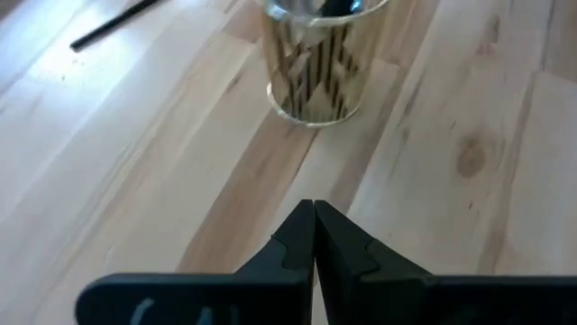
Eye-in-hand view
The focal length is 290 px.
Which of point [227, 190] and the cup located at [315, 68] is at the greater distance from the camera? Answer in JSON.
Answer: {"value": "point [227, 190]"}
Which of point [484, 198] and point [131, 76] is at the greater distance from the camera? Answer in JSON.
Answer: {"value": "point [131, 76]"}
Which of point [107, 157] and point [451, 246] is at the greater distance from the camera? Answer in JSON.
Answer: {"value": "point [107, 157]"}
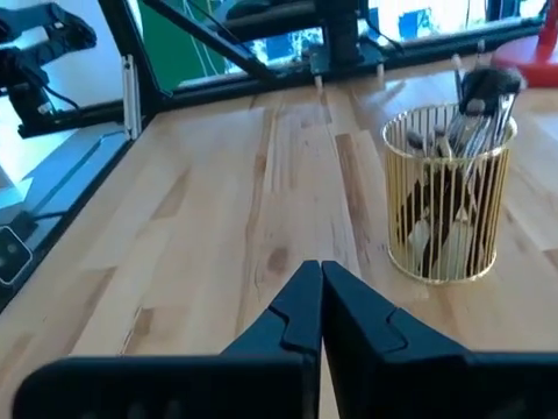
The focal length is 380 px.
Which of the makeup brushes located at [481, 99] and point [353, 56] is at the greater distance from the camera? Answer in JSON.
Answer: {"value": "point [353, 56]"}
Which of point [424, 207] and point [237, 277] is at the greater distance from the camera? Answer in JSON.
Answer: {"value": "point [237, 277]"}
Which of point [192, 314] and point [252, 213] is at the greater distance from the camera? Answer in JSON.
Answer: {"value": "point [252, 213]"}
